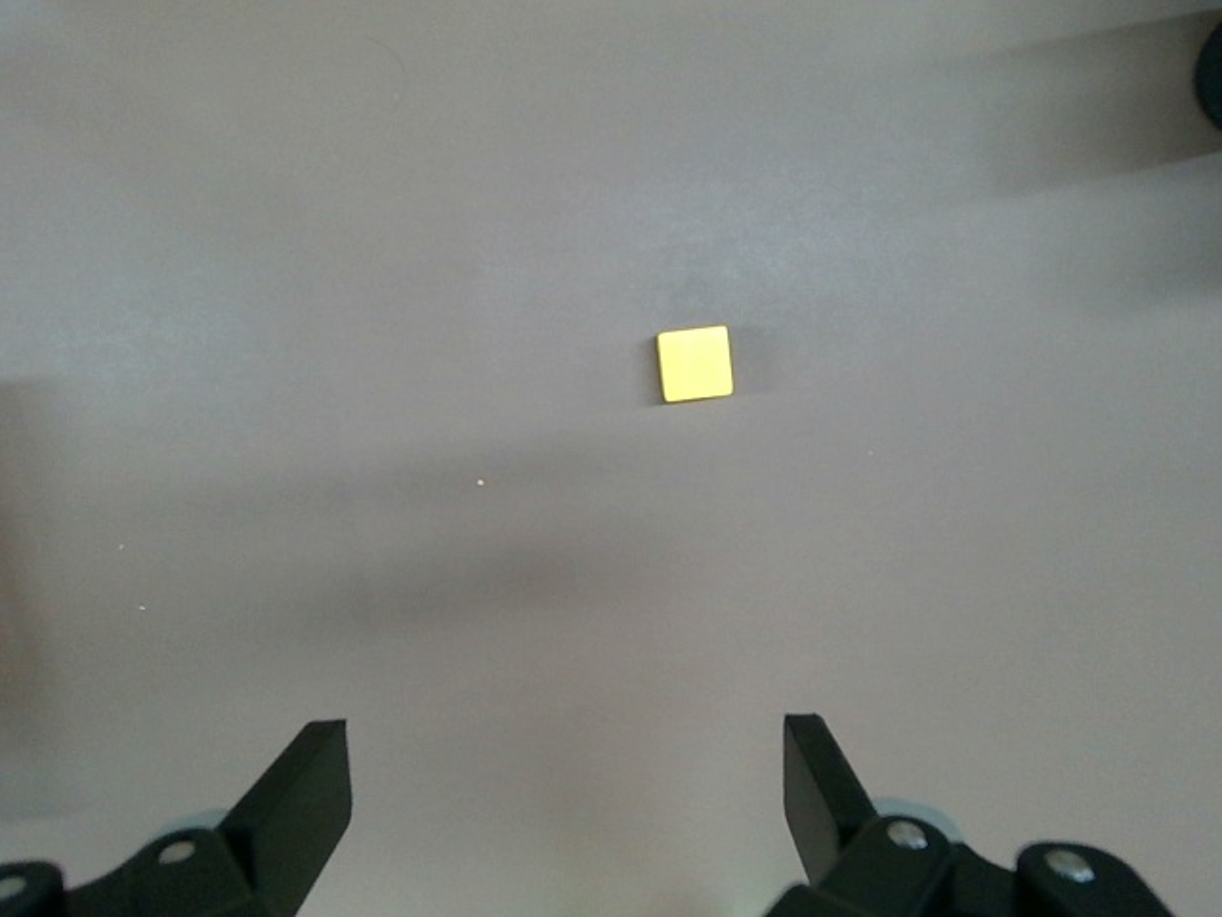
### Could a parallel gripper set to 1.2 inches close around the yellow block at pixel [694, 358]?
no

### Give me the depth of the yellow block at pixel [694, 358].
~20.8 inches

